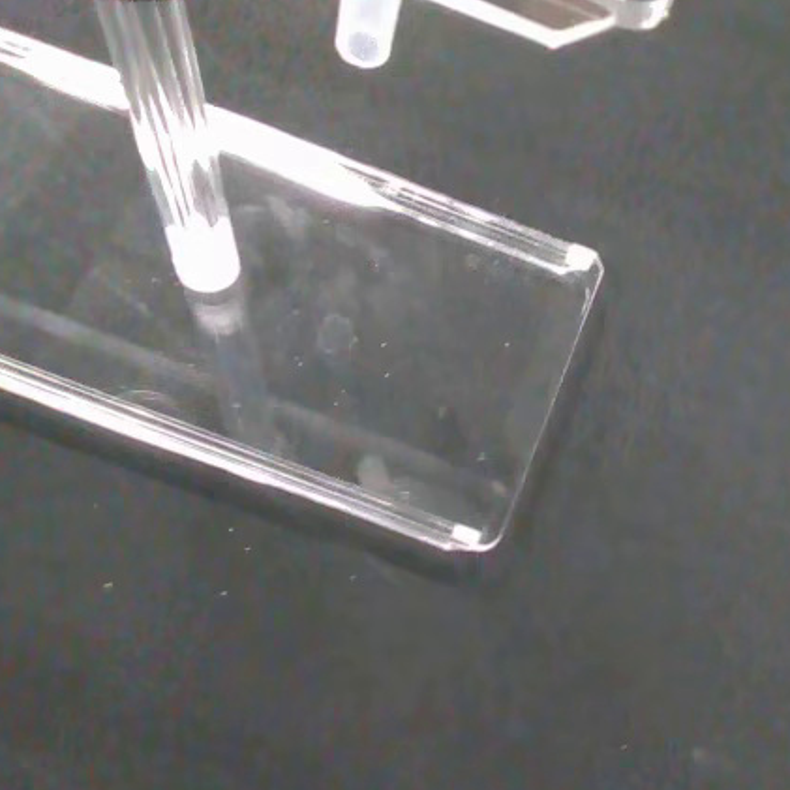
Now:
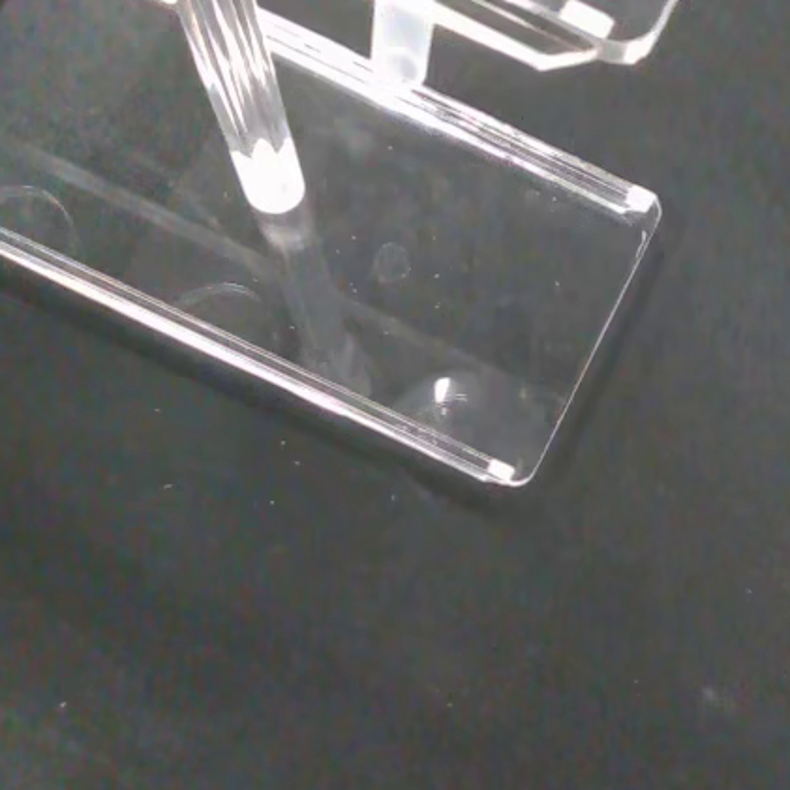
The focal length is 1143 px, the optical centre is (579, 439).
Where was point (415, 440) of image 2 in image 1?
[371, 511]
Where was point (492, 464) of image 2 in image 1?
[456, 529]
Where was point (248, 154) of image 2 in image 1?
[184, 228]
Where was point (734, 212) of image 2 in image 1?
[672, 269]
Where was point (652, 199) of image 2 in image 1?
[592, 257]
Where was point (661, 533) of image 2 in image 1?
[634, 591]
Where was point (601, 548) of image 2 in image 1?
[574, 612]
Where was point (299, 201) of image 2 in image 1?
[235, 279]
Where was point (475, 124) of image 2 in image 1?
[409, 196]
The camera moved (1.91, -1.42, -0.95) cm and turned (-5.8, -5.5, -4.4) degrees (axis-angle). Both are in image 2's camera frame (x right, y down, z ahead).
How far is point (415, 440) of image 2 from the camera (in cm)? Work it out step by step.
Same point in image 1: (371, 511)
Lens distortion: small
Corrected for the turn = (371, 511) rotated by (5.8, 5.5, 4.4) degrees = (482, 383)
Shift in x = 482 - 415 = 67 px
Pixels from centre = 482 - 579 = -97 px
Depth = (focal length × move right - pixels from centre × move ahead) / shift = (1143 × 1.91 - (-97) × (-0.95)) / 67 = (2183.13 - 92.15) / 67 = 2090.98 / 67 = 31.2 cm
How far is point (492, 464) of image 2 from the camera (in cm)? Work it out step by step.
Same point in image 1: (456, 529)
Lens distortion: small
Corrected for the turn = (456, 529) rotated by (5.8, 5.5, 4.4) degrees = (564, 408)
Shift in x = 564 - 492 = 72 px
Pixels from centre = 564 - 579 = -15 px
Depth = (focal length × move right - pixels from centre × move ahead) / shift = (1143 × 1.91 - (-15) × (-0.95)) / 72 = (2183.13 - 14.25) / 72 = 2168.88 / 72 = 30.1 cm
